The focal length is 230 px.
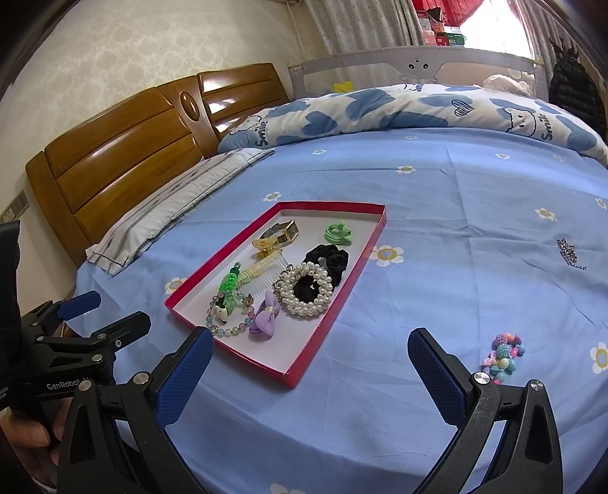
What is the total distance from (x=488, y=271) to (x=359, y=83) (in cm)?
166.7

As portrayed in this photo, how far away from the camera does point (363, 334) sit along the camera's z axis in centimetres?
21.0

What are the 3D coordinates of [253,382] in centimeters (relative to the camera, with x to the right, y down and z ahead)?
(-5.1, 11.2, 19.0)

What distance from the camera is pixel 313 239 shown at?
36.2 centimetres

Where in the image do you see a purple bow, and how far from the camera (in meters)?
[266,315], 0.229 meters

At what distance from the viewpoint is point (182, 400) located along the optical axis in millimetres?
70

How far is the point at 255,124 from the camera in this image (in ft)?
3.138

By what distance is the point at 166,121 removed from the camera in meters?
0.834

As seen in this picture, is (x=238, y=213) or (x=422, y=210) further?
(x=238, y=213)

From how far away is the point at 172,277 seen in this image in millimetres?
366

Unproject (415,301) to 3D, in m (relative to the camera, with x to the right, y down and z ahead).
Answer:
(0.111, 0.042, 0.223)

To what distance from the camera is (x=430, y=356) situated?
0.083 m

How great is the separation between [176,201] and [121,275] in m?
0.290

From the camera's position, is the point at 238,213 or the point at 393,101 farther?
the point at 393,101

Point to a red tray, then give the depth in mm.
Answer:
(309, 348), 191 mm

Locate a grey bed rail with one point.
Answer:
[418, 68]

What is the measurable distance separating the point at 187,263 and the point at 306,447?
0.375 metres

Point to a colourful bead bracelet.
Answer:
(503, 357)

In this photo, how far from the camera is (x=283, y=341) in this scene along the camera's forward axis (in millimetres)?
224

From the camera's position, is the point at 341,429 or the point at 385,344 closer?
the point at 341,429

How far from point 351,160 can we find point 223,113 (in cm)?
98.6
